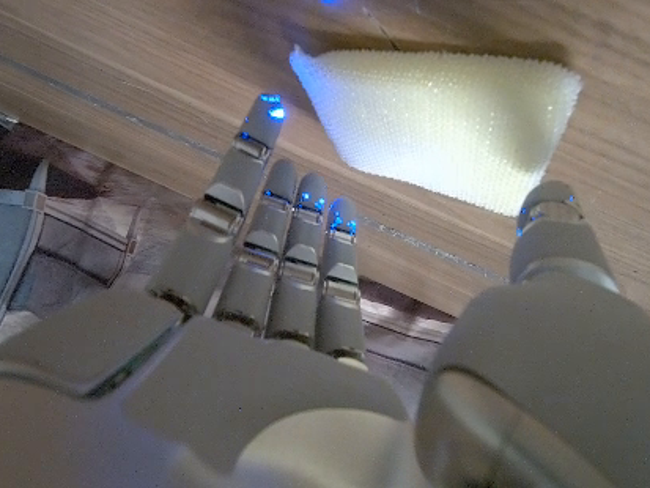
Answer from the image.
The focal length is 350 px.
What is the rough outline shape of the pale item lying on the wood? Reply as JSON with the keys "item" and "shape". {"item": "pale item on the wood", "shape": "four-sided with uneven sides"}
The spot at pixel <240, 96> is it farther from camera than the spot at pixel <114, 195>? No.
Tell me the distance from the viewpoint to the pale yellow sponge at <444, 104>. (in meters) 0.133m.
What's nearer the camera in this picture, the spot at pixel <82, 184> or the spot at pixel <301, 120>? The spot at pixel <301, 120>.
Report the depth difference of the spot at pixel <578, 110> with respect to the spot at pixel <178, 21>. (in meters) -0.051m.
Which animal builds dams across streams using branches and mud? The beaver
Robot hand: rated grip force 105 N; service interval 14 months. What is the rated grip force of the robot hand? 105 N
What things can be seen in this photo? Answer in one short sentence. A grey robot hand, a pale yellow textured pad, a wooden surface and some fabric below it are in view.
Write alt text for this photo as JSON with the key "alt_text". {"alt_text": "A grey robotic hand reaching toward a pale textured pad on a wooden surface"}
